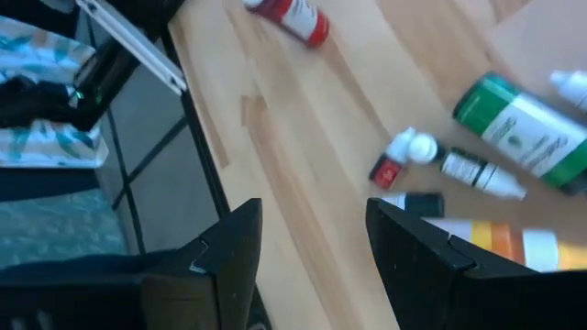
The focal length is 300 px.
Input: Scanning the photo from its left edge to its right, does the centre come after or before the yellow-orange bottle at (528, 246)?
[a] after
[b] before
Output: [b]
Input: Trimming the image from the top edge downward, which of the green bottle at (535, 136) or the yellow-orange bottle at (528, 246) stays visible longer?
[a] the yellow-orange bottle
[b] the green bottle
Output: [a]
Input: To bring the white cap at (423, 149) into the middle of the view after focusing on the yellow-orange bottle at (528, 246), should I tell the operator to pan right or left?
[a] left
[b] right
Output: [a]
Input: Which half of the frame is the worse place to drop a tool that must not touch the green bottle at (535, 136), right or left?
[a] left
[b] right
Output: [b]
Input: Working leftmost-first in the camera view, which should be grasped before the other, the white cap at (423, 149) or the green bottle at (535, 136)?
[a] the white cap
[b] the green bottle
Output: [a]
